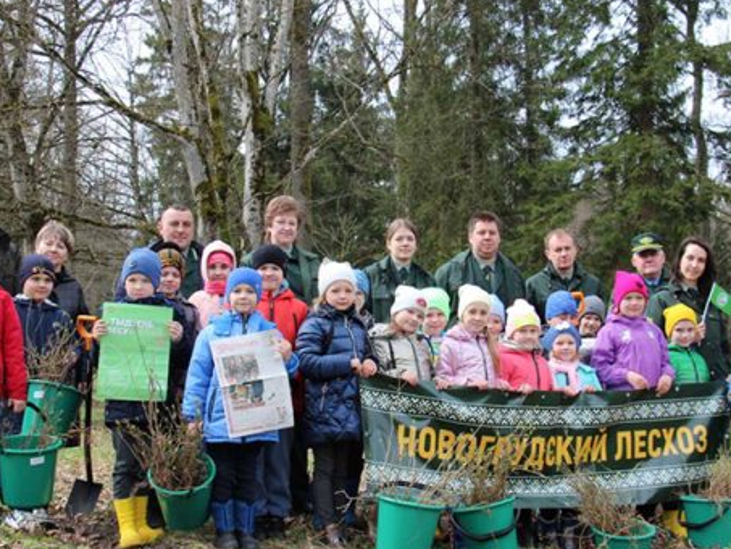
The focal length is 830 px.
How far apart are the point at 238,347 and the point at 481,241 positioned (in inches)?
101

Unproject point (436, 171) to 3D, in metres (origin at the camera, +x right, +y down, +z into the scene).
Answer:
(1.77, -2.55, 20.67)

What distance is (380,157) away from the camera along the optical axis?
22332 mm

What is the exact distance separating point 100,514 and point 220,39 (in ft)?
28.7

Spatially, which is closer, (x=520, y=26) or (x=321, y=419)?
(x=321, y=419)

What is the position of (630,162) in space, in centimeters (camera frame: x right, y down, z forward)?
(613, -259, 1921)

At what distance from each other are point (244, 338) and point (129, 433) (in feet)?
3.09

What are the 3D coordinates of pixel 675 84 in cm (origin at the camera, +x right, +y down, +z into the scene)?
(728, -445, 1954)

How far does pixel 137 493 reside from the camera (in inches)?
203

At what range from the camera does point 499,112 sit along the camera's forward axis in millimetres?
21762

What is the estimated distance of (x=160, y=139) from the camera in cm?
1974

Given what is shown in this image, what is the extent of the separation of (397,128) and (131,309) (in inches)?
646

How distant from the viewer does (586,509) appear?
16.9ft

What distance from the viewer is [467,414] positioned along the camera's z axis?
544cm

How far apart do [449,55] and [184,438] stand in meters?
18.7

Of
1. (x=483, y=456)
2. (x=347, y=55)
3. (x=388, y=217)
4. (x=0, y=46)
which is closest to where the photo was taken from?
(x=483, y=456)

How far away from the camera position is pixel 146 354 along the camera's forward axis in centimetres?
522

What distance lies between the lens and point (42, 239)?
20.4ft

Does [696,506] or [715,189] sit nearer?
[696,506]

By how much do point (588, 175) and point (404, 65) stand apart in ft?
30.1

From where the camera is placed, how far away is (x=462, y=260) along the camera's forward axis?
7008 mm

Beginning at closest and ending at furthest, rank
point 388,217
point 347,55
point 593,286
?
point 593,286, point 347,55, point 388,217

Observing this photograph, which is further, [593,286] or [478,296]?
[593,286]
